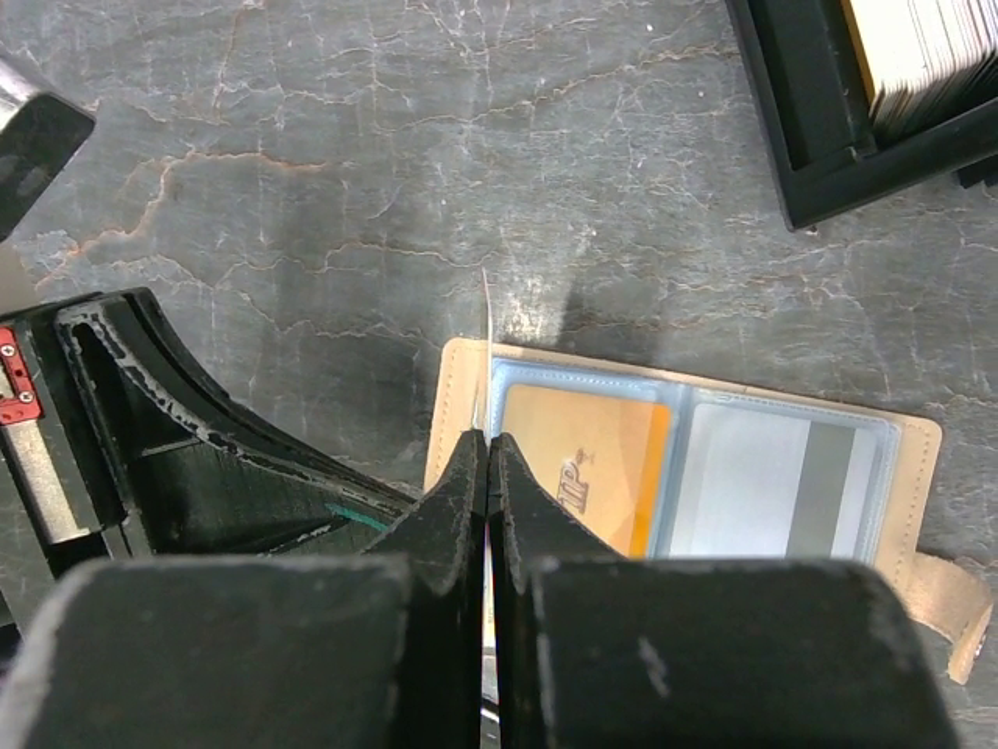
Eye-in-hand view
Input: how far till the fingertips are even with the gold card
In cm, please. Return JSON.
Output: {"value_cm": 3.1}
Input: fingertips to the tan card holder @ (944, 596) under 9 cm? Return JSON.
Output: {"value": false}
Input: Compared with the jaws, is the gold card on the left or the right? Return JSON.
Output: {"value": "right"}
